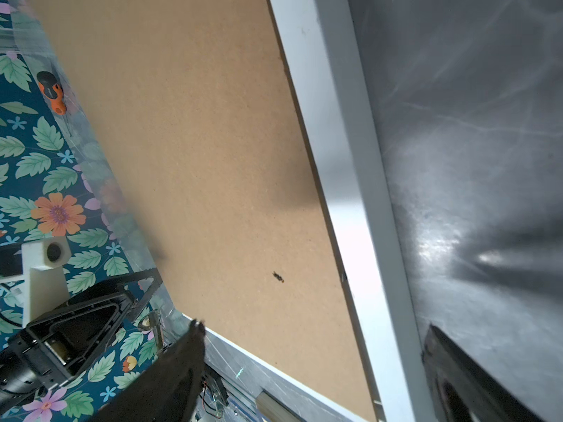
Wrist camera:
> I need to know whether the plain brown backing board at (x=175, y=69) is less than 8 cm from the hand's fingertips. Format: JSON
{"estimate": false}
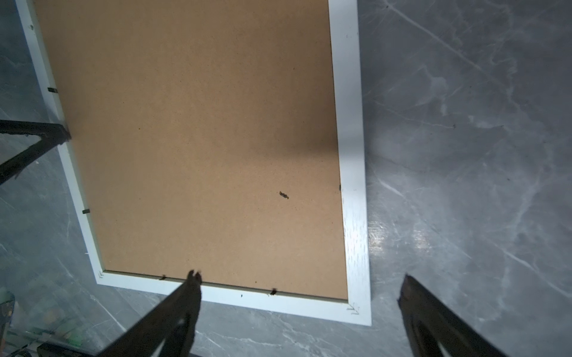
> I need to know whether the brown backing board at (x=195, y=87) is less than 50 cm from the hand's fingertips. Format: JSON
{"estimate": true}
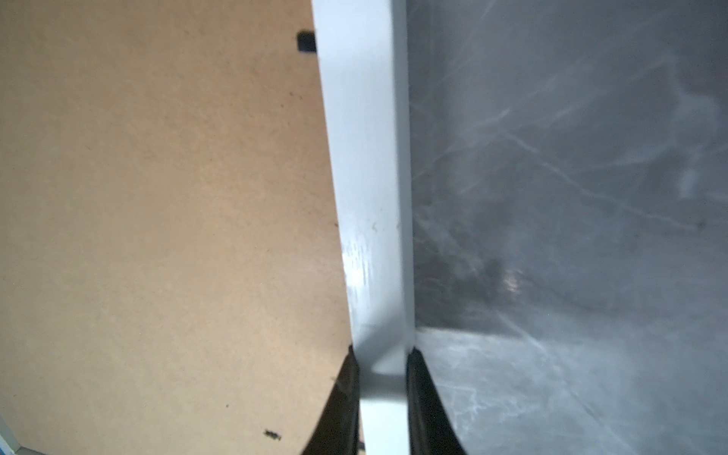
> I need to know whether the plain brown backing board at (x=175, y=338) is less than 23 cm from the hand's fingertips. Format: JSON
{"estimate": true}
